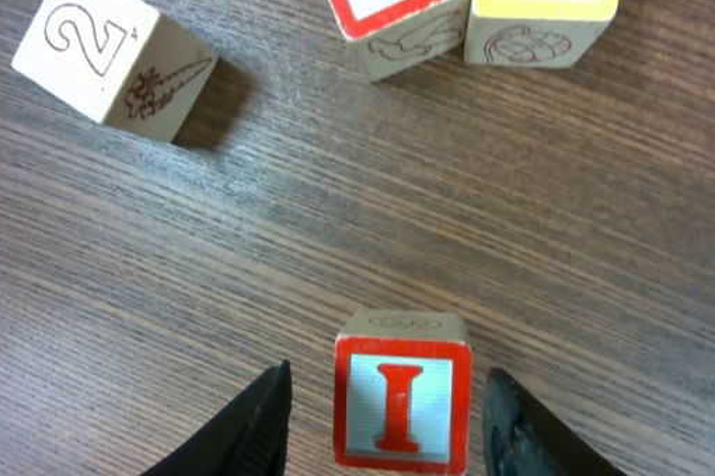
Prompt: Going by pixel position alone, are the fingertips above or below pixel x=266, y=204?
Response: Below

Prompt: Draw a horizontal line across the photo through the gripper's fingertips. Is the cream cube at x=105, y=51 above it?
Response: Yes

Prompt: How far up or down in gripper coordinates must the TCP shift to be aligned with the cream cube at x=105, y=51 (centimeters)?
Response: 6.4 cm up

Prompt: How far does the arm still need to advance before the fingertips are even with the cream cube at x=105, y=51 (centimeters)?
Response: 3.9 cm

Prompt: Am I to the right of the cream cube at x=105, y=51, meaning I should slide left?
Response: Yes

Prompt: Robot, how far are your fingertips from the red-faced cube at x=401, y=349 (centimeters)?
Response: 1.1 cm

